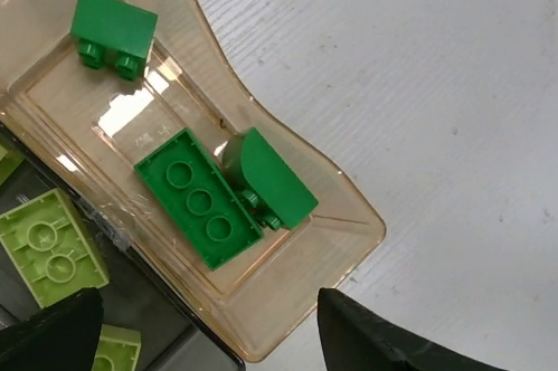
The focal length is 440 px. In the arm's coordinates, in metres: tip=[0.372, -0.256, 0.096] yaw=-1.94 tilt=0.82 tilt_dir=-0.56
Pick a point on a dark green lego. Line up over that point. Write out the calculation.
Dark green lego: at (112, 30)
Where the gripper would land: (182, 268)
Error right in the picture ≈ -0.031 m
Error up in the picture ≈ 0.102 m
Picture right, in the arm's axes = (cos(yaw), sin(yaw)) = (cos(-1.94), sin(-1.94)) = (-0.361, -0.933)
Picture up, in the arm's axes = (-sin(yaw), cos(yaw)) = (0.933, -0.361)
Move = error right × picture right + error up × picture up = -0.031 × (-0.361, -0.933) + 0.102 × (0.933, -0.361) = (0.106, -0.008) m
Goal = tip + move = (0.372, -0.256) + (0.106, -0.008) = (0.478, -0.264) m
Distance to move = √(0.106² + (-0.008)²) = 0.106 m
Lined up to begin with (within 0.02 m)? 0.106 ≥ 0.02, so no
